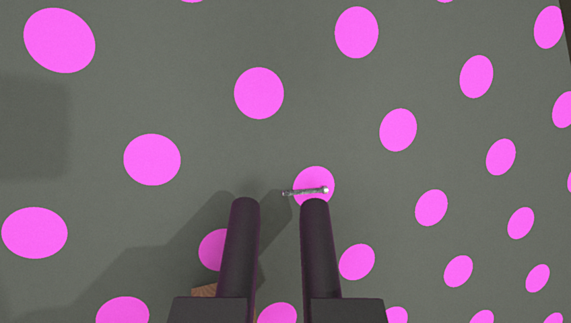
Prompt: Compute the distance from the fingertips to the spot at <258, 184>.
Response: It measures 24 millimeters.

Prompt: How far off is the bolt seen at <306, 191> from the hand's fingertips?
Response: Approximately 27 millimeters.

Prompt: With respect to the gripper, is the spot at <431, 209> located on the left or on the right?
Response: Right, judging by the image.

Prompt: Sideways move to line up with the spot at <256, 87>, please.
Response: Approximately 11 millimeters left.

